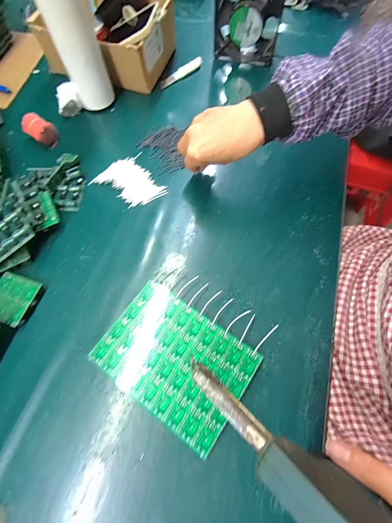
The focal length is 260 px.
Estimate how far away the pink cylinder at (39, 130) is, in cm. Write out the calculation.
Edge pixels: (22, 118), (57, 141)
True span ~ 7.4 cm
Span in pixels = sqrt((57 - 22)**2 + (141 - 118)**2) = 42 px
Distance from the camera = focal length * true span / span in pixels = 260 * 7.4 / 42 = 45.8 cm
